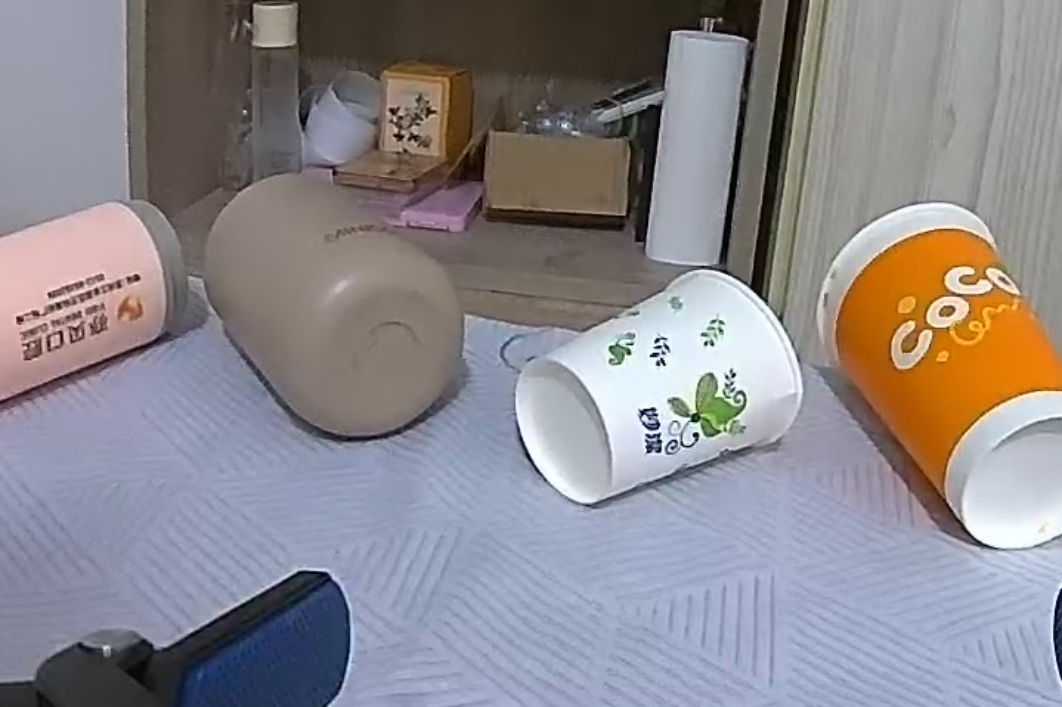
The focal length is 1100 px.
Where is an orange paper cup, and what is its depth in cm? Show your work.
Position in the image: (919, 310)
Endpoints: (885, 425), (1045, 333)
Span in the image = sqrt((1045 - 885)^2 + (425 - 333)^2) = 185 px
Actual span ≈ 6.9 cm
Distance from the camera = focal length * actual span / span in the image = 1100 * 6.9 / 185 = 41.0 cm
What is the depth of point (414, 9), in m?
0.991
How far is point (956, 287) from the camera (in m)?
0.411
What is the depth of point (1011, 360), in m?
0.375
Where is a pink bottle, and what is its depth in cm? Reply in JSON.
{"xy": [42, 303], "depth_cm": 36.1}
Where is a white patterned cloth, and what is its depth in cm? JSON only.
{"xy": [755, 670], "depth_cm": 29.9}
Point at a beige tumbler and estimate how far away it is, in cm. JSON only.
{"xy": [344, 316], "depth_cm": 35.8}
